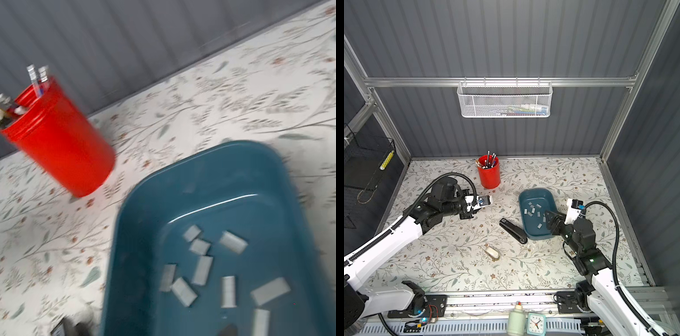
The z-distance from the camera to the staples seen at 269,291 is 24.1 centimeters.
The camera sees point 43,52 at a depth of 59.7 centimeters.
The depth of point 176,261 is 30.6 centimeters.
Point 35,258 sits 43.6 centimeters from the camera.
